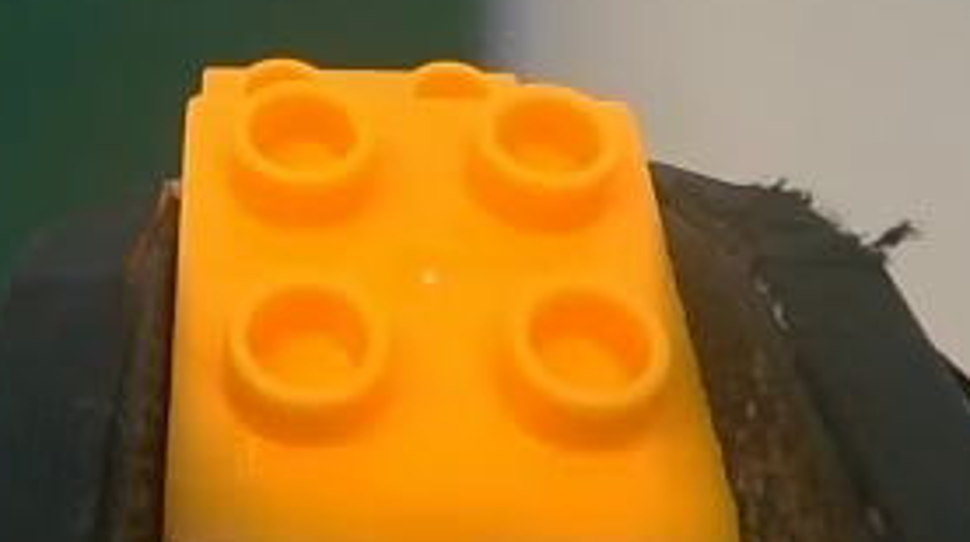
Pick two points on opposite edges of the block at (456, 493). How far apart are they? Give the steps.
Real size ≈ 3.0 cm
Endpoints: (169, 493), (730, 493)
Size in pixels = 730 − 169 = 561 px
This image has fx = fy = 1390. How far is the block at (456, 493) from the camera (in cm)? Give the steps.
Distance = focal length × real size ÷ size in pixels = 1390 × 3.0 ÷ 561 = 7.4 cm
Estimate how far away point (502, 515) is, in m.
0.071
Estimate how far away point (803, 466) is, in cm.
6.6
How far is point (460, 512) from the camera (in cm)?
7.1
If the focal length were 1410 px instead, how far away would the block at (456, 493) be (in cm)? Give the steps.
Distance = focal length × real size ÷ size in pixels = 1410 × 3.0 ÷ 561 = 7.5 cm
